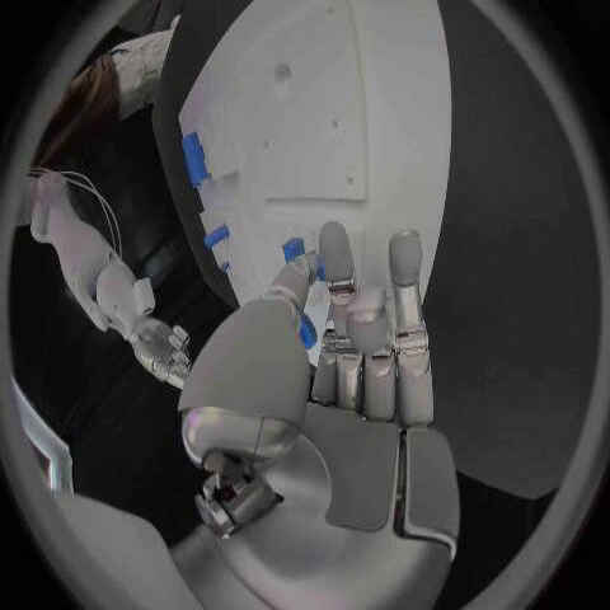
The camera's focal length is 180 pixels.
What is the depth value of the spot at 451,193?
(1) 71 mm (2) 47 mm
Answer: (1) 71 mm
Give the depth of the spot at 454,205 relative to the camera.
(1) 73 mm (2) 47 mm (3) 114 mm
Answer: (1) 73 mm
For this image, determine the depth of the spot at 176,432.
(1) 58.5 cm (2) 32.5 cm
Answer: (1) 58.5 cm
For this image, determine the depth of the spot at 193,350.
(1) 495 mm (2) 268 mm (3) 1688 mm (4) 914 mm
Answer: (4) 914 mm
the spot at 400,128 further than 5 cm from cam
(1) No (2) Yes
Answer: (2) Yes
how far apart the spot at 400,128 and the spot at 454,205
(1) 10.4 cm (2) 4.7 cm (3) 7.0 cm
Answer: (2) 4.7 cm
